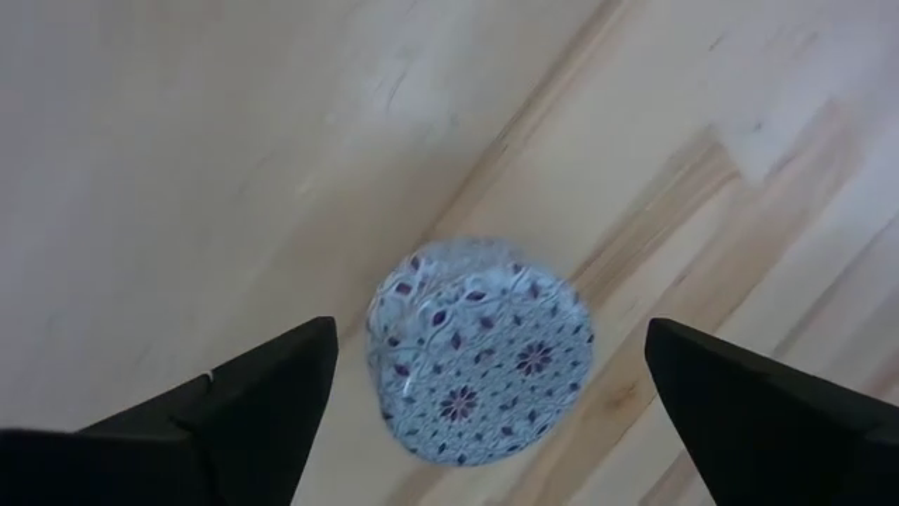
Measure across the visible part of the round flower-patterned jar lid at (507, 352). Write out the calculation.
True size ≈ 6.0 cm
Opposite edges: (368, 352), (592, 352)
Size in pixels = 592 - 368 = 224 px
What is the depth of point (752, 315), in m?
0.210
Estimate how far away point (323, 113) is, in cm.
12.1
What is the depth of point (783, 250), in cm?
20.2
